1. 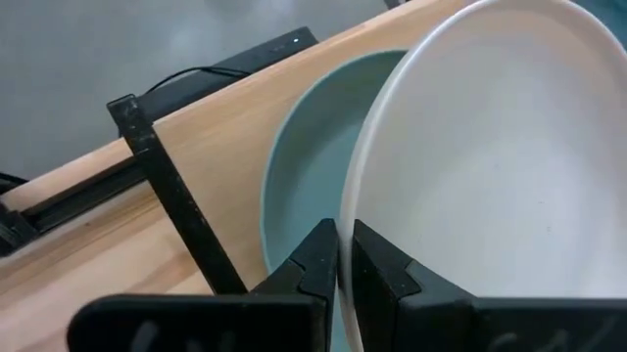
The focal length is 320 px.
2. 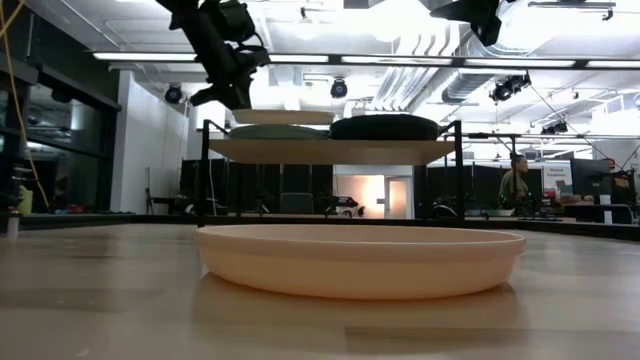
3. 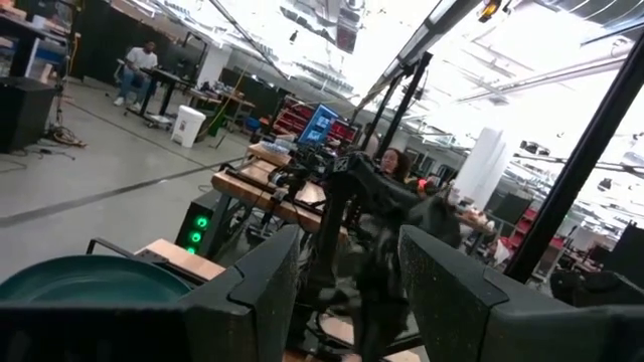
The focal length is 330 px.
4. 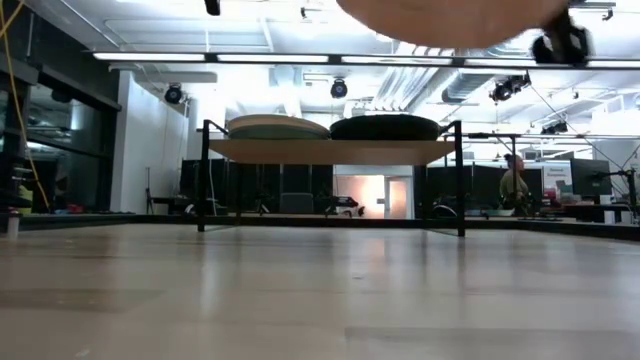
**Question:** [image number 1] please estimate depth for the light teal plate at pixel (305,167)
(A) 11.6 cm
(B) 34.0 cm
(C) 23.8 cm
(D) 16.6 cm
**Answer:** (D)

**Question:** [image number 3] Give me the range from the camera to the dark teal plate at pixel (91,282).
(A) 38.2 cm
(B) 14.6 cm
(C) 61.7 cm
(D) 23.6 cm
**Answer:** (A)

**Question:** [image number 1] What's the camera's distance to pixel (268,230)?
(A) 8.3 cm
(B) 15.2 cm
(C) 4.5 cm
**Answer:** (B)

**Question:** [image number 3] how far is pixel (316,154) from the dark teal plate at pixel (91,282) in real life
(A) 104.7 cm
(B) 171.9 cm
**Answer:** (B)

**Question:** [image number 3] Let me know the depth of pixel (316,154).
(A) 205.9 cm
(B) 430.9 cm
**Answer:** (A)

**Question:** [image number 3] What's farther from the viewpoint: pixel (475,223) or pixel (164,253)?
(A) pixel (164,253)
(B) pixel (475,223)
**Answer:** (B)

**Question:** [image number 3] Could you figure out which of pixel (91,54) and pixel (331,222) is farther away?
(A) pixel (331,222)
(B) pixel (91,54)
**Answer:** (B)

